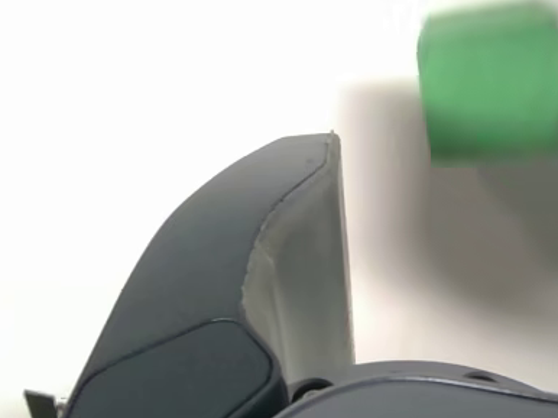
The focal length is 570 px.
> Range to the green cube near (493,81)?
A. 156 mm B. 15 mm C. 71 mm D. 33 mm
A.
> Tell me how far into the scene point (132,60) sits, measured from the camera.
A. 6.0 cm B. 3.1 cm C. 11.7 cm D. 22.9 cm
D.
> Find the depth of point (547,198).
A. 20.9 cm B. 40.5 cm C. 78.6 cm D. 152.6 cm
A.
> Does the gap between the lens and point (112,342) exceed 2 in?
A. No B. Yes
B.
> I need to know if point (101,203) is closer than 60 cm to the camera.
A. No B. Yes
B.
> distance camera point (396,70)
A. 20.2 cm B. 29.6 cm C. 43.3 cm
A.
